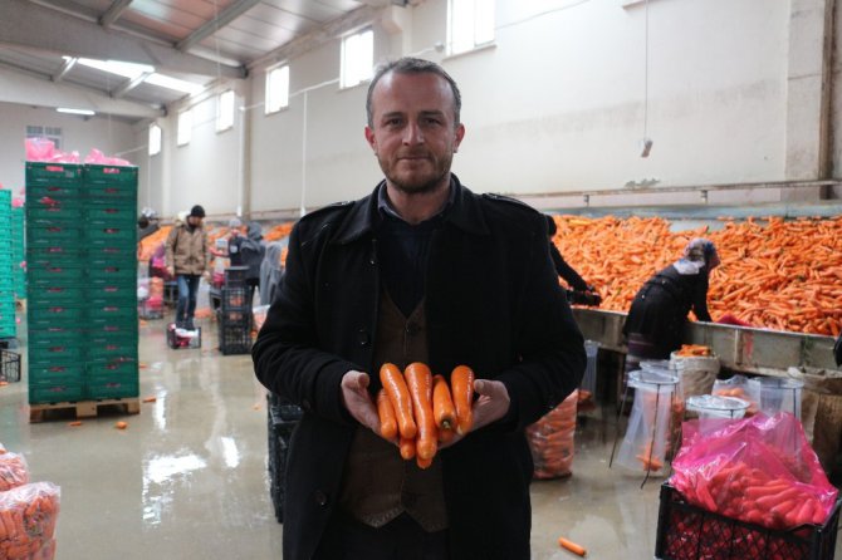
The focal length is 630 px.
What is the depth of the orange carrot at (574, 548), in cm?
343.9
